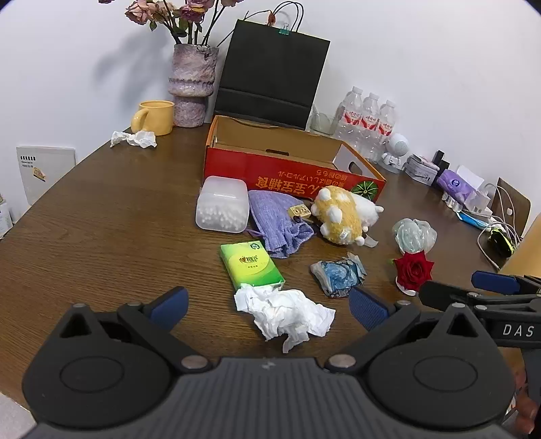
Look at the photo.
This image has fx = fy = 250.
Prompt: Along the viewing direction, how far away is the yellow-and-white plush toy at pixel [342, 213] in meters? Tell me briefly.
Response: 0.331 m from the camera.

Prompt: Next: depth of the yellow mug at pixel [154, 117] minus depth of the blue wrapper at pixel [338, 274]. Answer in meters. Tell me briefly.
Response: 0.242 m farther.

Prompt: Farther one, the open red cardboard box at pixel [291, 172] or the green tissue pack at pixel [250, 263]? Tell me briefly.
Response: Looks like the open red cardboard box.

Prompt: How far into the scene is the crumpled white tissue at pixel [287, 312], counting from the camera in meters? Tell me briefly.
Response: Around 0.210 m.

